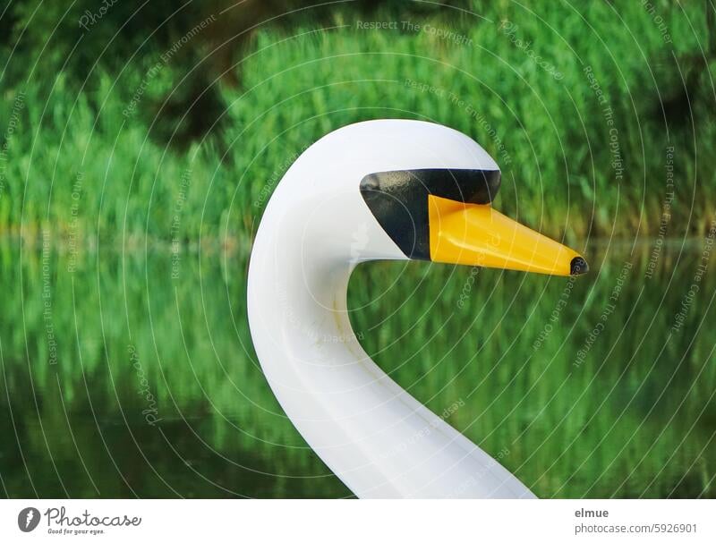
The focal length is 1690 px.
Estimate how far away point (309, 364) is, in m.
4.433
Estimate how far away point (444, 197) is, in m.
4.198
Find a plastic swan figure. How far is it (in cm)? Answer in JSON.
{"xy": [312, 284], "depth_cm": 435.2}
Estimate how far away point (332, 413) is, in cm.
442.8
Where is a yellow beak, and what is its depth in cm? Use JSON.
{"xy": [494, 241], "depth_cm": 412.5}
